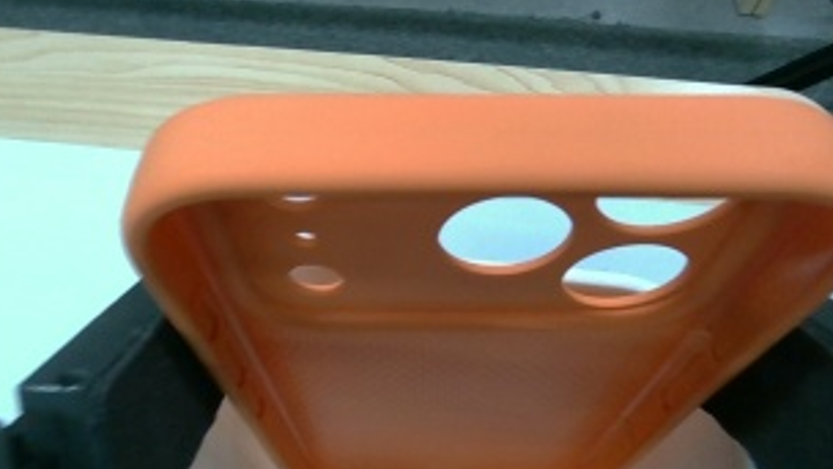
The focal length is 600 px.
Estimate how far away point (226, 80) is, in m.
0.30
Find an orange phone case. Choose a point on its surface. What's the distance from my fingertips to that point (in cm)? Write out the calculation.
Where the fingertips would meet: at (454, 286), depth ~ 11.2 cm
Orange phone case: at (426, 333), depth ~ 8.1 cm
Forward = object depth - fingertip depth = 8.1 - 11.2 = -3.1 cm
Right of the fingertips ~ -0.6 cm
Down from the fingertips ~ 0.5 cm
Distance = sqrt(forward**2 + right**2 + down**2) = sqrt((-3.1)**2 + (-0.6)**2 + 0.5**2) = 3.2 cm
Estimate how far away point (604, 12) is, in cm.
132.6
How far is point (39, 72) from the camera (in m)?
0.31
